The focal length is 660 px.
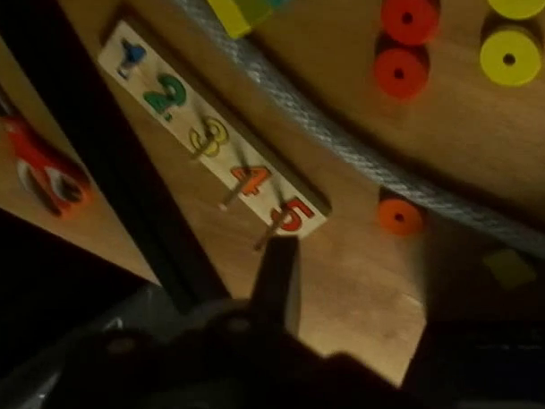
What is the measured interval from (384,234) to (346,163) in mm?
71

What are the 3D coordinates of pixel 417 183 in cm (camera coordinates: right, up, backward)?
(10.4, 1.5, -46.1)

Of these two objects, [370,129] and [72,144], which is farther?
[72,144]

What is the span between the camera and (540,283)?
0.474 meters

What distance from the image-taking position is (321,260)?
58.5 centimetres

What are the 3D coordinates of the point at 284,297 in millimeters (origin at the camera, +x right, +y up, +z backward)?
(2, -18, -128)

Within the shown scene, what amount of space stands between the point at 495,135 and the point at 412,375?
200 millimetres

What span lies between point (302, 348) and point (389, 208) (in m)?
0.391

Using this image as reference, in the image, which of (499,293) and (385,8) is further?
(499,293)

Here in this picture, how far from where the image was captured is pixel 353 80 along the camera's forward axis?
0.448 meters

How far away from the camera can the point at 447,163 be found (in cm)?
45.3

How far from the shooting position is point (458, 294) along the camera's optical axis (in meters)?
0.526

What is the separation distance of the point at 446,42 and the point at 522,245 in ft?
0.505

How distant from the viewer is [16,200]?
761 mm

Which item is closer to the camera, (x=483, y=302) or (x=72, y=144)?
(x=483, y=302)

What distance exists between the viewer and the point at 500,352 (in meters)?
0.485

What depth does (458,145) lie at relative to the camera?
1.442 ft

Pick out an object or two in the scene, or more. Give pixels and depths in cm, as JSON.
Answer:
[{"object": "orange disc", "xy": [390, 223], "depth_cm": 50.1}, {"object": "black bar", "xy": [65, 80], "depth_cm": 56.2}]
